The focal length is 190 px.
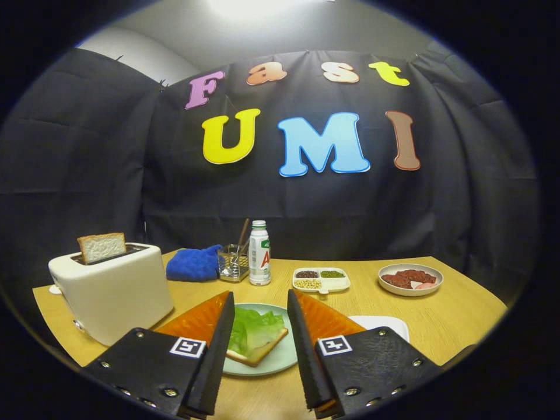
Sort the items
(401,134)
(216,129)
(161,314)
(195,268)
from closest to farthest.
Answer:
(161,314) < (195,268) < (401,134) < (216,129)

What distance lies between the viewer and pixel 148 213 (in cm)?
93.8

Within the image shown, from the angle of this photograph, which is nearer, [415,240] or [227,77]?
[415,240]

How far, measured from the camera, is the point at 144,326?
20.7 centimetres

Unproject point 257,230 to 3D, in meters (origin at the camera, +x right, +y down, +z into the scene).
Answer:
(-0.059, 0.062, 0.498)

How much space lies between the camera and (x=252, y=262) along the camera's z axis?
19.65 inches

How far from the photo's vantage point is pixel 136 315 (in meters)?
0.20

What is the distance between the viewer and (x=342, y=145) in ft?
2.23

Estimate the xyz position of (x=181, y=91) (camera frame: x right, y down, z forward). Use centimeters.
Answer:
(-61.9, -91.4, 89.2)

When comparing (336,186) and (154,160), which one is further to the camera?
(154,160)

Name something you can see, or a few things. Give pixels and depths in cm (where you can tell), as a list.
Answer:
- covering slice (101, 247): 21.3 cm
- toaster (113, 291): 16.7 cm
- wooden table (444, 318)

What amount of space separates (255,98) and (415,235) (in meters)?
1.02

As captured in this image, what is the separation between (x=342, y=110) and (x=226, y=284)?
2.830ft

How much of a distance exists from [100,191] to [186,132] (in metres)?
0.61

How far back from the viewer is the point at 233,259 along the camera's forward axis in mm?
531

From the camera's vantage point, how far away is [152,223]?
93.2 centimetres

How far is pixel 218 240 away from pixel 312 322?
79.8 cm

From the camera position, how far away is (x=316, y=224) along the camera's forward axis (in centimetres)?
72.0
